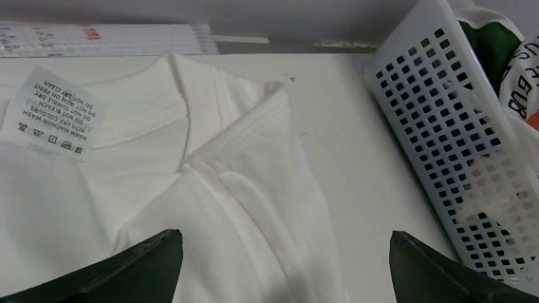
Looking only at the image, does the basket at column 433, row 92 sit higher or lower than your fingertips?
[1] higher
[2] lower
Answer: 1
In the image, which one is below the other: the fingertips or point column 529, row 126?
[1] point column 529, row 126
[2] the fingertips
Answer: 2
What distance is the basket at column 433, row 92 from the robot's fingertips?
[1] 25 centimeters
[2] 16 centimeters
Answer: 1
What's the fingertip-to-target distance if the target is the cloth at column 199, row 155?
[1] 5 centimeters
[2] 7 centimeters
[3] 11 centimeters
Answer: 2
